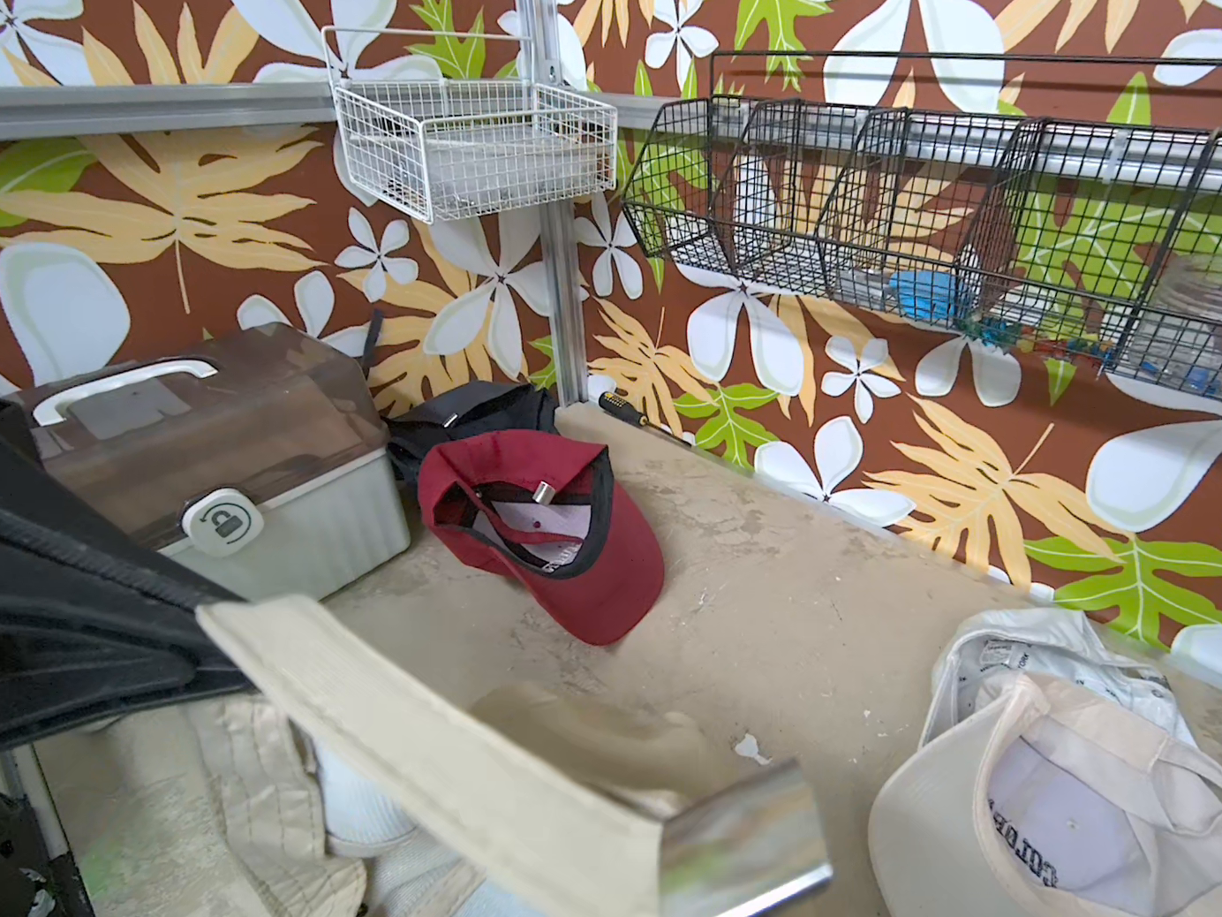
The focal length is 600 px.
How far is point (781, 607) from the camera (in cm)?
62.1
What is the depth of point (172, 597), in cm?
12.6
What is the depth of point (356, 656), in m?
0.114
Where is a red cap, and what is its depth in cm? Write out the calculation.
Position in the image: (528, 510)
Edge pixels: (442, 443), (660, 588)
Span in pixels = sqrt((660 - 442)^2 + (588 - 443)^2) = 262 px
Physical span: about 25.9 cm
Distance = focal length * physical span / span in pixels = 600 * 25.9 / 262 = 59.3 cm
